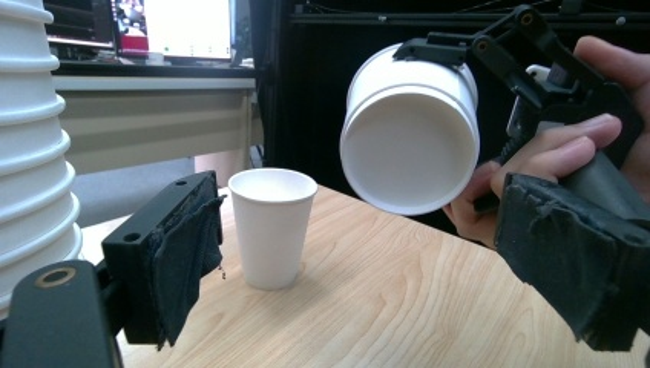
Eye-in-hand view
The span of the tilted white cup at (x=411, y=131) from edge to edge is 58mm.
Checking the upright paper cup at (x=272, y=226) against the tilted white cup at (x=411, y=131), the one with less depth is the tilted white cup.
